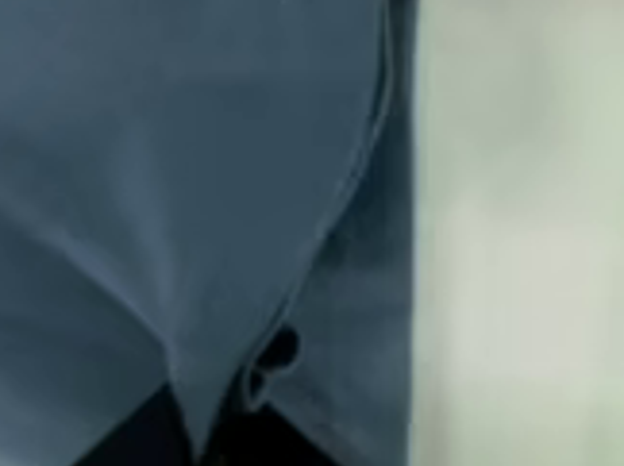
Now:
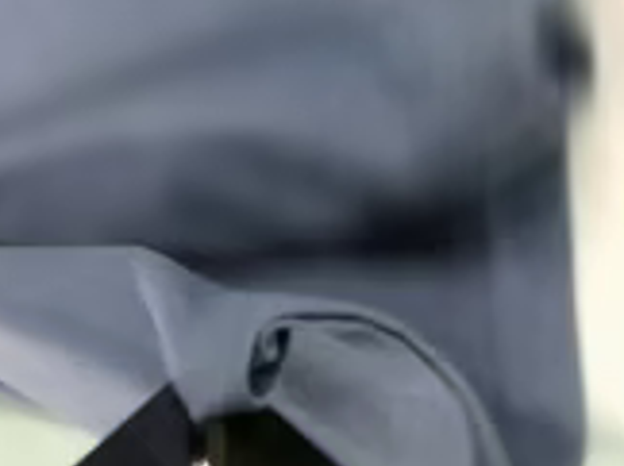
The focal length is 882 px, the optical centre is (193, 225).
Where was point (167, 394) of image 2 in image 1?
on the gripper
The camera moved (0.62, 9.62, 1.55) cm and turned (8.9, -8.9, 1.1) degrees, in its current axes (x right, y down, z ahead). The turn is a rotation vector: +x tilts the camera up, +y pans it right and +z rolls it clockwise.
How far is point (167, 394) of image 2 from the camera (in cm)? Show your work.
Same point in image 1: it moves with the camera, so can't triangulate
Depth ≈ 17.6 cm
